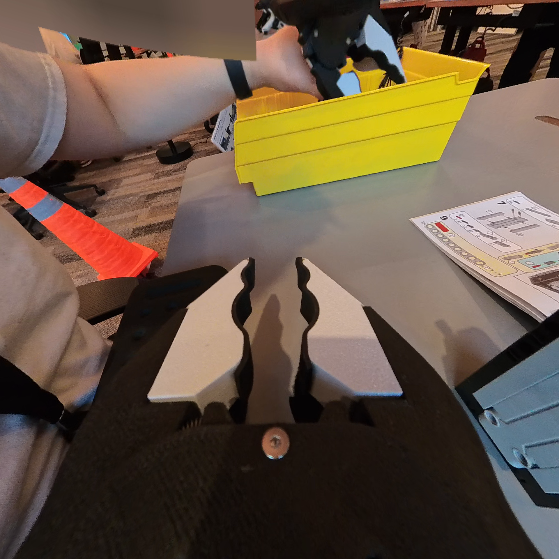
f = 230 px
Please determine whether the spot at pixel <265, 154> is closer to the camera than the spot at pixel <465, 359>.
no

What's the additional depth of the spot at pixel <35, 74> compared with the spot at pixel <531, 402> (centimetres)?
13.9 cm

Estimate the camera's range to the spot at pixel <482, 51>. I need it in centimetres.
237.1 cm

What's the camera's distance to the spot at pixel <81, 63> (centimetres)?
218.2 cm

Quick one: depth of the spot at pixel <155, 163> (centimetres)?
248.0 cm

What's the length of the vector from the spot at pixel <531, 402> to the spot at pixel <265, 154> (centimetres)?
31.0 cm

